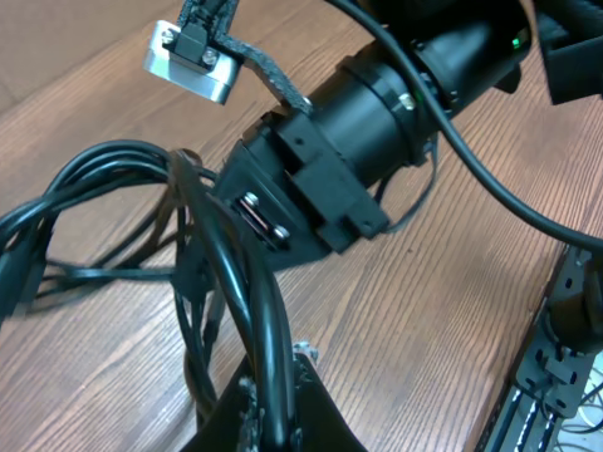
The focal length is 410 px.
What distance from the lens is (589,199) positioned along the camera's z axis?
0.635 m

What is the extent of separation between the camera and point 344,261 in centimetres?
52.6

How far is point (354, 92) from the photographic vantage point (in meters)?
0.188

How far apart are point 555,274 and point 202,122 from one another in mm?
528

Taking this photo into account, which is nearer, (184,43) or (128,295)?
(184,43)

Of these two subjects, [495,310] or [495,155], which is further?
[495,155]

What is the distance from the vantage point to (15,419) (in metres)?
0.392

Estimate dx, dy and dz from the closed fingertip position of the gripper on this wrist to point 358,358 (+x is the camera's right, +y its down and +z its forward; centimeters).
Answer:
(7.0, 11.8, 37.6)

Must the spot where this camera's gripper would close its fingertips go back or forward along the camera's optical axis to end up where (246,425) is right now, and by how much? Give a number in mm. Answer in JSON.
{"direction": "back", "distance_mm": 34}

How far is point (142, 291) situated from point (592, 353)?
0.522 metres

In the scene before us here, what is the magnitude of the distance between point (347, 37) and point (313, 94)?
0.615 metres

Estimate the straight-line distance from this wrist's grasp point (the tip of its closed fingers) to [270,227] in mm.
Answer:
103

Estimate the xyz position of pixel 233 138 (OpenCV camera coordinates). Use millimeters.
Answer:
(-101, -129, 598)

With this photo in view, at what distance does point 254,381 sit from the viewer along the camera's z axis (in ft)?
0.247

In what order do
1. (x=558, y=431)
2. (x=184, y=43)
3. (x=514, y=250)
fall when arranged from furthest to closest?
(x=514, y=250) → (x=558, y=431) → (x=184, y=43)

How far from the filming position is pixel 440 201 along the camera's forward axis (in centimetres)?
59.3

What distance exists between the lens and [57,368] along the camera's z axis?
0.420 m

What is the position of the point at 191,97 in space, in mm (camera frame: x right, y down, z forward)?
(-171, -199, 624)

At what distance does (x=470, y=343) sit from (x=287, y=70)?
0.495 m

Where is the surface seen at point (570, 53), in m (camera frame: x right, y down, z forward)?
(0.106, -0.068, 0.165)

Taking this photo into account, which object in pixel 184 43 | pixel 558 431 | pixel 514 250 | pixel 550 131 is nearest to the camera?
pixel 184 43

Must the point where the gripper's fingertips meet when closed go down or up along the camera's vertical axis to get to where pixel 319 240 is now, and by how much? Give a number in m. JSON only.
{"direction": "up", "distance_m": 0.027}

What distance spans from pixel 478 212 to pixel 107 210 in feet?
1.665

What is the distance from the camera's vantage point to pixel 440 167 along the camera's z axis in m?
0.622

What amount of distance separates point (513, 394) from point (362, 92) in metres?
0.421

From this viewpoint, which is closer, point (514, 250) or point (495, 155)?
point (514, 250)

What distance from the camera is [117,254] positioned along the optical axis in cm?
48.8
